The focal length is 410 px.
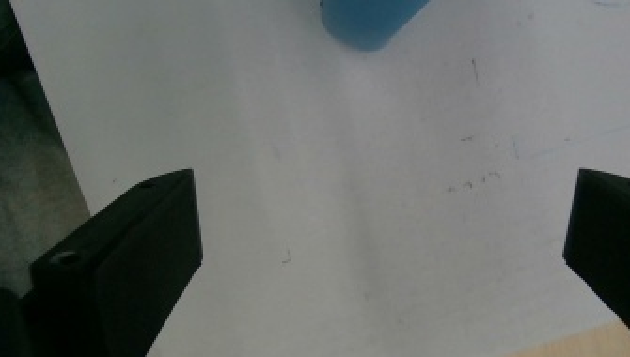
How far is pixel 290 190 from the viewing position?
242 millimetres

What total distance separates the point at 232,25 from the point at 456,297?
20.9 cm

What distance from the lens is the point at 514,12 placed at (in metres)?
0.224

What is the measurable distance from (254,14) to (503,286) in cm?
22.0

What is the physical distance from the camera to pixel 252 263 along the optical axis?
0.249 meters

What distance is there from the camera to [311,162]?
0.239 metres

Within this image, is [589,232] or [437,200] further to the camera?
[437,200]

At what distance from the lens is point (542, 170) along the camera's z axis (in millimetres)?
238

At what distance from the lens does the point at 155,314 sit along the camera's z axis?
79 millimetres

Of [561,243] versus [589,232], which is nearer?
[589,232]

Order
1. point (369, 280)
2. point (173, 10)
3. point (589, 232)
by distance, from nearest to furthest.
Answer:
point (589, 232) → point (173, 10) → point (369, 280)

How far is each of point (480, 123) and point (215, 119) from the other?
0.506 ft

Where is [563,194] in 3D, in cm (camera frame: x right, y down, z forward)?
(15.3, 1.0, 24.1)

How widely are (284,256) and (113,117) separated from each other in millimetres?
125

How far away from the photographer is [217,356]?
0.257 m

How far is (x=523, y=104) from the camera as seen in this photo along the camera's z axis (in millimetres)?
232

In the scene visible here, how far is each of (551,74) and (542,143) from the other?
0.042m

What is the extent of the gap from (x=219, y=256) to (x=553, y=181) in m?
0.207

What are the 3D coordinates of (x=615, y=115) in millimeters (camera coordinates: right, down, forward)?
(183, -38, 233)

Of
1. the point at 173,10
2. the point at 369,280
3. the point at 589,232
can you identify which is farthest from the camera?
the point at 369,280

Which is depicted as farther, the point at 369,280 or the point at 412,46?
the point at 369,280

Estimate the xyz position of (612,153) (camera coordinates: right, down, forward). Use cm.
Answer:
(18.2, -1.5, 23.6)

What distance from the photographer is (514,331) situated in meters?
0.254
